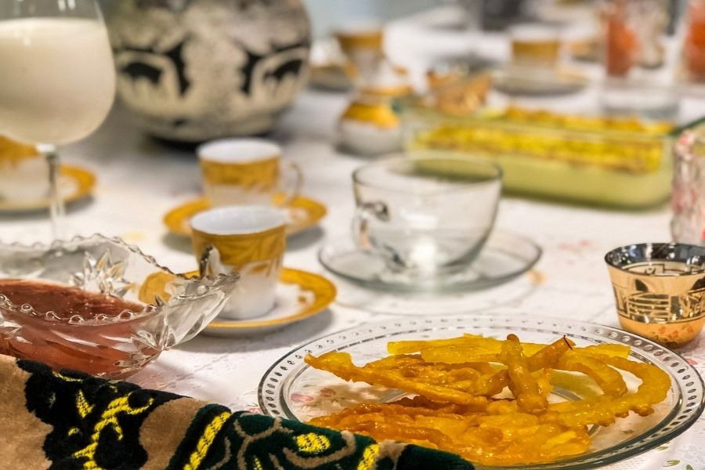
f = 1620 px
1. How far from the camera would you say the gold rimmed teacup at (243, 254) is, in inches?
37.3 inches
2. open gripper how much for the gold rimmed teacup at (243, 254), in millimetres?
66 millimetres
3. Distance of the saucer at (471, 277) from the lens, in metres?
1.025 metres
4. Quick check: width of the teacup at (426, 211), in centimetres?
9.3 centimetres
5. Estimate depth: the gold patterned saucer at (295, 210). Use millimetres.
1173 millimetres
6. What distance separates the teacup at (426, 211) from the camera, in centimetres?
102.4 centimetres
